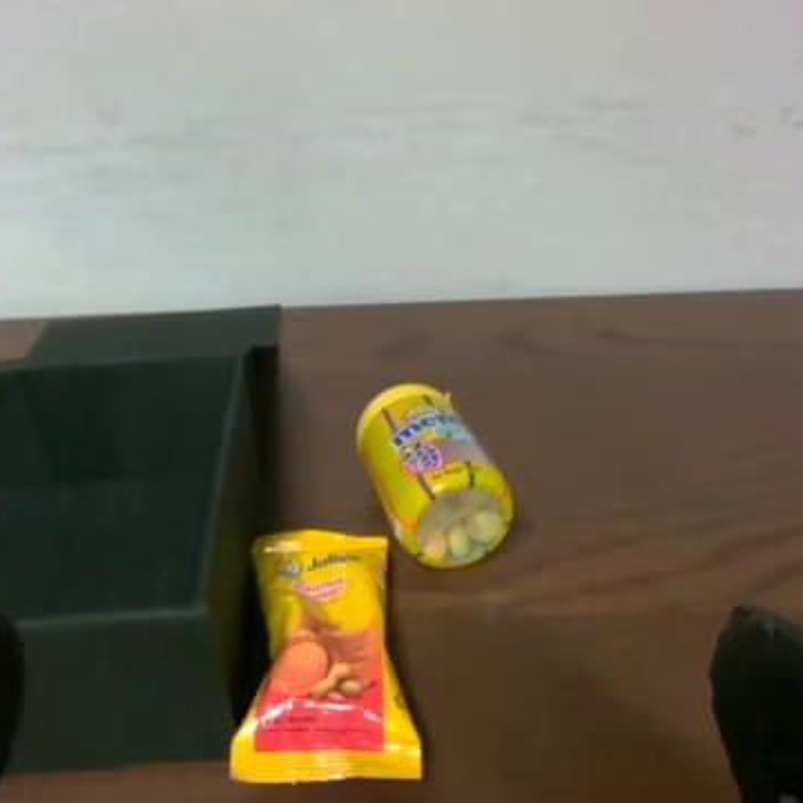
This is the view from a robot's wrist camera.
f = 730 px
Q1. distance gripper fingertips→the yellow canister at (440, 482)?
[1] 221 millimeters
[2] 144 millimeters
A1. 1

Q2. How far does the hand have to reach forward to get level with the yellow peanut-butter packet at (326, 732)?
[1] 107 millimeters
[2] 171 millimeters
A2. 1

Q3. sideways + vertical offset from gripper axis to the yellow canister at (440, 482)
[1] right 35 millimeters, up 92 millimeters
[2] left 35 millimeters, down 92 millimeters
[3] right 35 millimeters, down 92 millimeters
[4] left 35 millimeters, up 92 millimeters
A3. 3

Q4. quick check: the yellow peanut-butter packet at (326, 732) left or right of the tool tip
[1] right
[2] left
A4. 2

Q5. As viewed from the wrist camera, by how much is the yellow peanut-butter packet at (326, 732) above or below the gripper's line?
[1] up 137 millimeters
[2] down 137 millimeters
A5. 2

